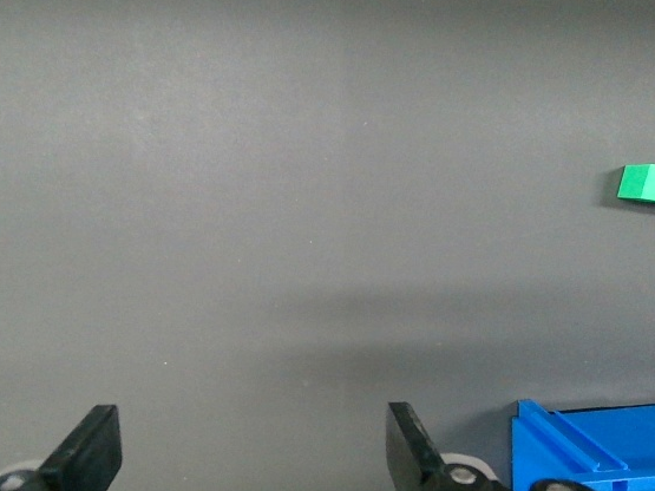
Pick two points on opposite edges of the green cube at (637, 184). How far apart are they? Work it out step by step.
True span: about 3.6 cm
Edges: (637, 165), (637, 200)
Span in the image = 200 - 165 = 35 px
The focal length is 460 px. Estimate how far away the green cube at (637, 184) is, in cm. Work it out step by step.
Distance from the camera = focal length * true span / span in the image = 460 * 3.6 / 35 = 47.3 cm
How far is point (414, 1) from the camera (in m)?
0.460
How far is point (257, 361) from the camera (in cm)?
52.0
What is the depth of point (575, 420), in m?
0.500
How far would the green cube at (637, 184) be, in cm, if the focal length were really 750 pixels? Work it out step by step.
Distance from the camera = focal length * true span / span in the image = 750 * 3.6 / 35 = 77.1 cm
